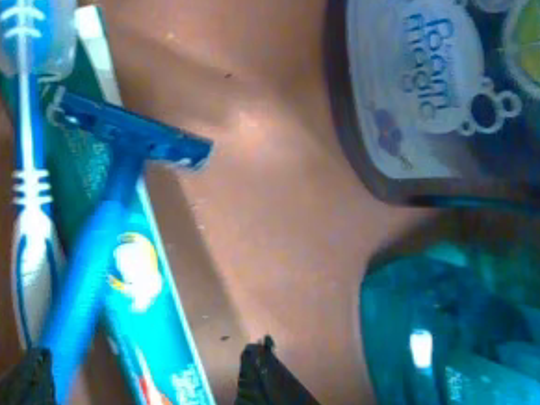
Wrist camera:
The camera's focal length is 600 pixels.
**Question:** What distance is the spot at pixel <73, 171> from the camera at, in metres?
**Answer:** 0.146m

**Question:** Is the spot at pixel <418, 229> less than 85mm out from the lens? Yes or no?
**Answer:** no

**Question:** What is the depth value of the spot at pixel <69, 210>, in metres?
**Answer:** 0.147m

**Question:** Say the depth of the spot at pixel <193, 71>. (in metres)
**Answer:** 0.174m

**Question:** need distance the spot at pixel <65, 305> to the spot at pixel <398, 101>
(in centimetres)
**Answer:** 9.7cm

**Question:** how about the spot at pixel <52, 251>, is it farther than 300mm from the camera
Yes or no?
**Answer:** no

